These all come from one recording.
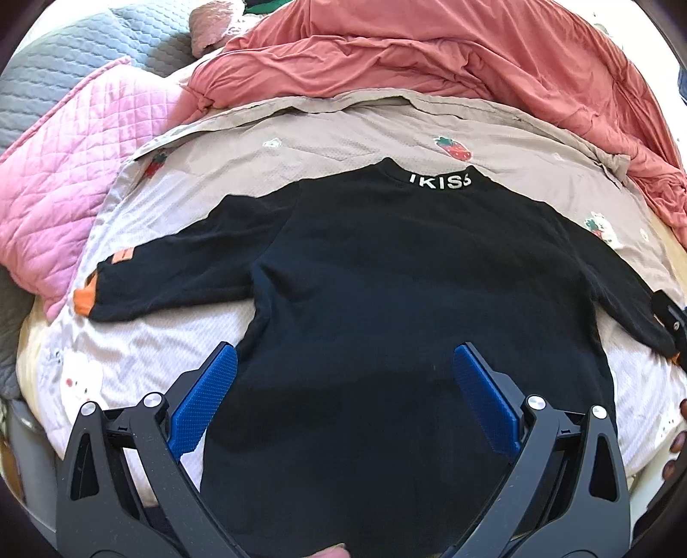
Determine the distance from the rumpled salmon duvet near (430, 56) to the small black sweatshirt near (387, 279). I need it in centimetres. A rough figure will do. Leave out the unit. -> 52
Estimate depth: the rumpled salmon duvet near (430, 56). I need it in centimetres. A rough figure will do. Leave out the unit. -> 40
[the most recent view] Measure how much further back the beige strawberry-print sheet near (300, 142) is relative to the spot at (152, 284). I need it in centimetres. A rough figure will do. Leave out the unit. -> 14
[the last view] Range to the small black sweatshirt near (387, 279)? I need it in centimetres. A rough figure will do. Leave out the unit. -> 25
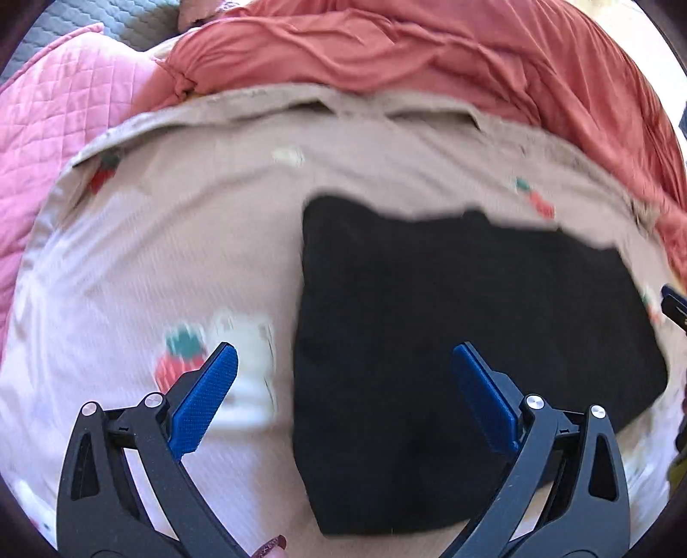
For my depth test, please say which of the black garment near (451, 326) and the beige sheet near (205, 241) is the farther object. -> beige sheet
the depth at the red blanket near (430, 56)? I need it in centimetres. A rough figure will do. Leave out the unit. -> 29
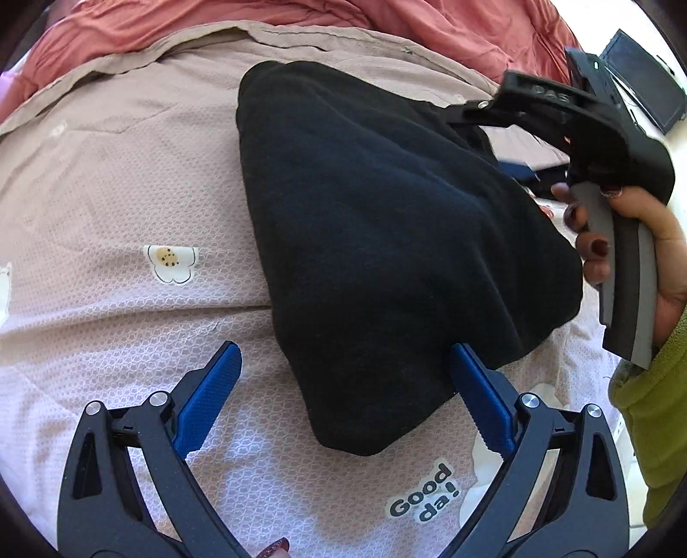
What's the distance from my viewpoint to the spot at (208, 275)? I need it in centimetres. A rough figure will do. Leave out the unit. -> 13
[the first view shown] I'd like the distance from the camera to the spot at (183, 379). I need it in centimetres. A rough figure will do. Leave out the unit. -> 8
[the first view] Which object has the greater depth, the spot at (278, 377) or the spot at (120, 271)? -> spot at (120, 271)
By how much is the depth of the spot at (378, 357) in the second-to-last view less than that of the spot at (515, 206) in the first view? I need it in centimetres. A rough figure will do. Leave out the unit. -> 17
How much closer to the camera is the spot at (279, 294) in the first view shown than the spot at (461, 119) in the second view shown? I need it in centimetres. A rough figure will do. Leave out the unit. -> 7
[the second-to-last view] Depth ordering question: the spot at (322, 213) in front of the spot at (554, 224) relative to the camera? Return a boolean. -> True
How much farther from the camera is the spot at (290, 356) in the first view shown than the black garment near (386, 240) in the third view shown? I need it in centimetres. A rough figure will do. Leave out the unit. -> 11
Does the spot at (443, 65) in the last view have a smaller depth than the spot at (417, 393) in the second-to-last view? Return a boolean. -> False
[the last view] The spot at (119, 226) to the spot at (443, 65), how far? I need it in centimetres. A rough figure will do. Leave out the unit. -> 49
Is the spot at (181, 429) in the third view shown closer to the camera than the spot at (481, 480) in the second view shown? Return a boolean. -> True
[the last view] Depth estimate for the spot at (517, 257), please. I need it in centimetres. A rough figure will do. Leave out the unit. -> 12
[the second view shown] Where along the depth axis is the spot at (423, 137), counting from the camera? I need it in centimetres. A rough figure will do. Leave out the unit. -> 30
